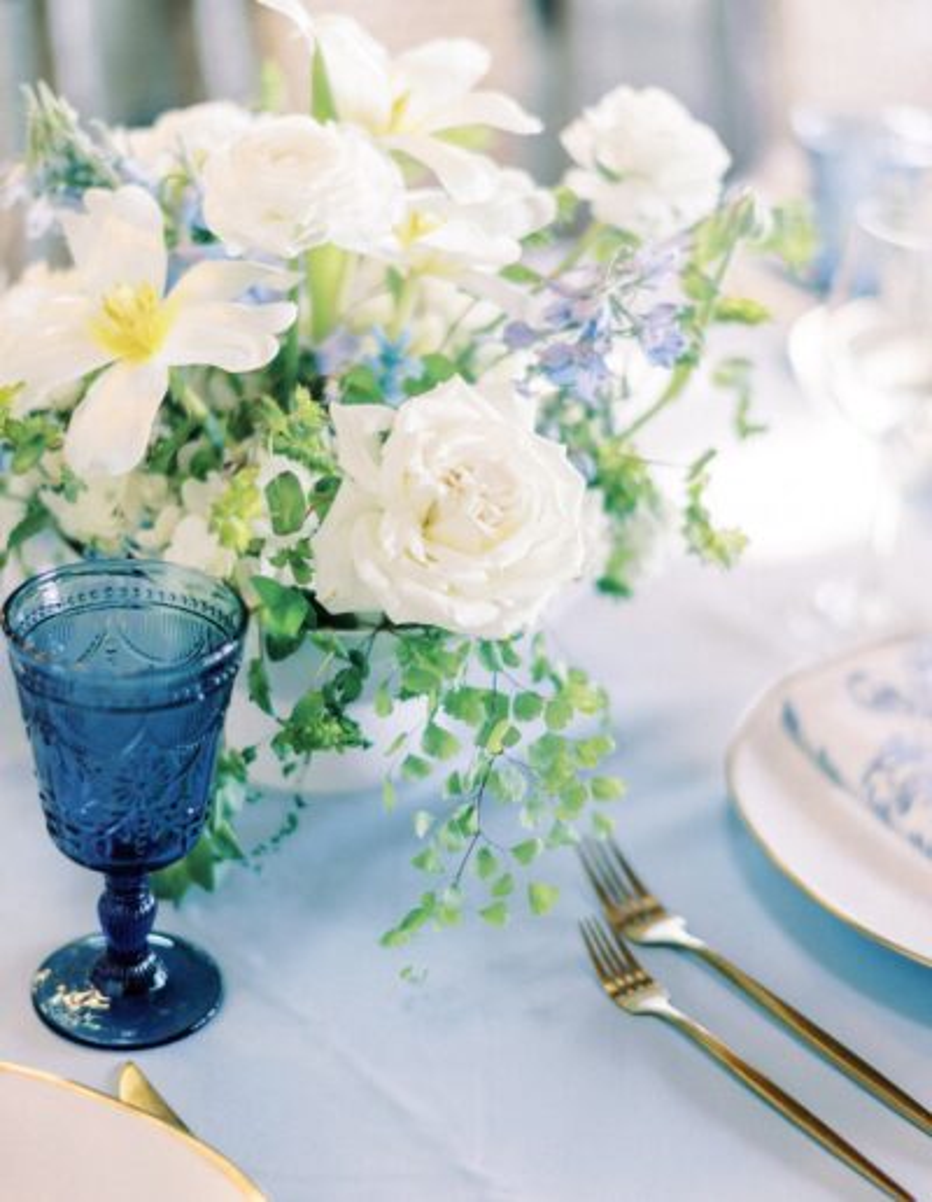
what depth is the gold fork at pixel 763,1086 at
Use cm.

Around 94.1 centimetres.

